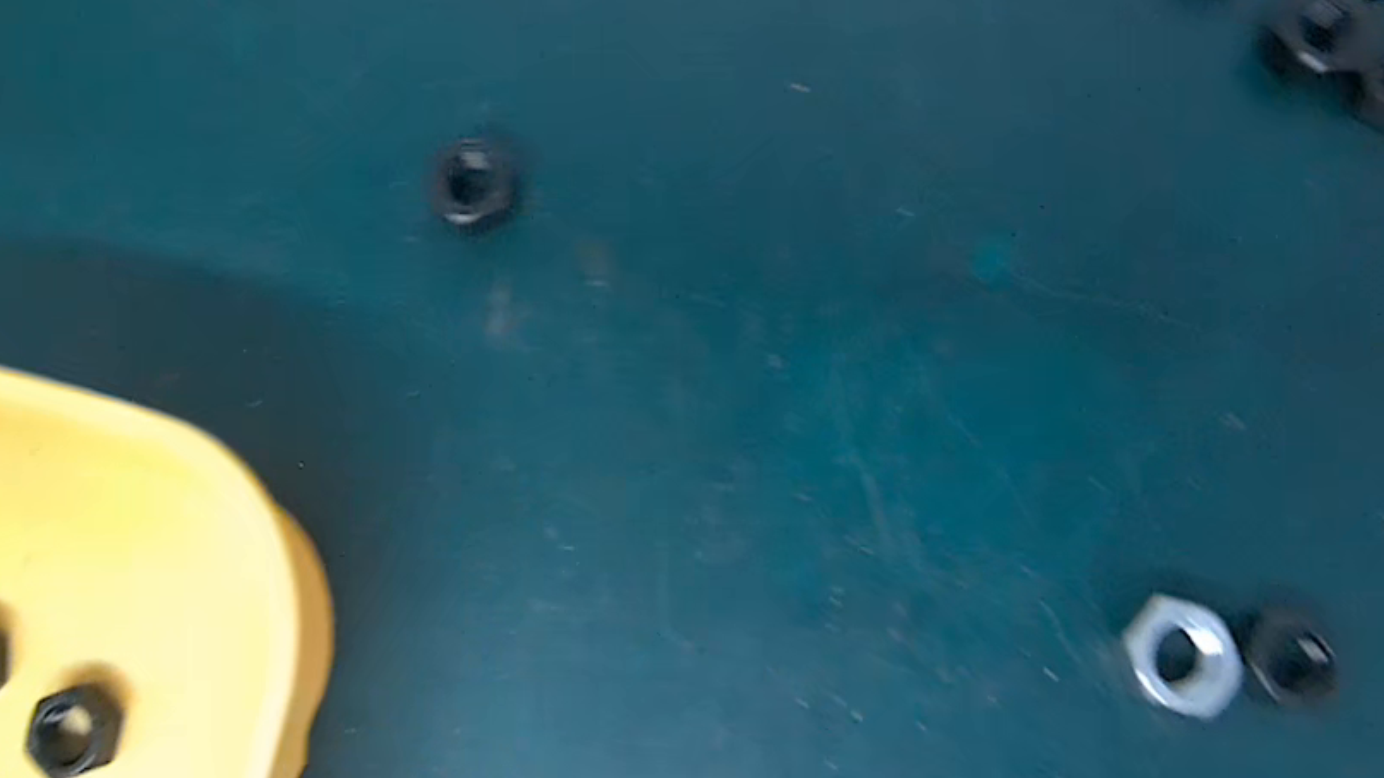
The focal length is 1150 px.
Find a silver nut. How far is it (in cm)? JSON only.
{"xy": [1185, 645], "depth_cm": 29.7}
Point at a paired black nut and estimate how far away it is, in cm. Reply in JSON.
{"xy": [475, 180], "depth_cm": 35.3}
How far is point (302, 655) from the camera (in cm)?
27.4
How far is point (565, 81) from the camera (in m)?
0.36
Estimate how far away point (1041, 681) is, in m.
0.30
